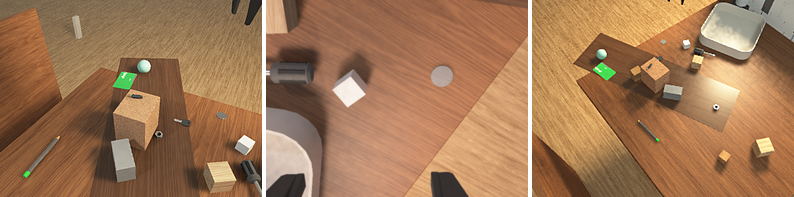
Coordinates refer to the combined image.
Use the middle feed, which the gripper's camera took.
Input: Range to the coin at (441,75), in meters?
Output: 0.387 meters
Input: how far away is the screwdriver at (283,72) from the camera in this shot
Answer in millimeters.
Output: 363 millimeters
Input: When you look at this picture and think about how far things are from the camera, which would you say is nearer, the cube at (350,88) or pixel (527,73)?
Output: The cube at (350,88)
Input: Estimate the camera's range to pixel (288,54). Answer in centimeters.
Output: 38.1 centimeters
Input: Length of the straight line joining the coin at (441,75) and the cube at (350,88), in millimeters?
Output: 105 millimeters
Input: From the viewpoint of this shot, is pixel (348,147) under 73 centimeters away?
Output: Yes
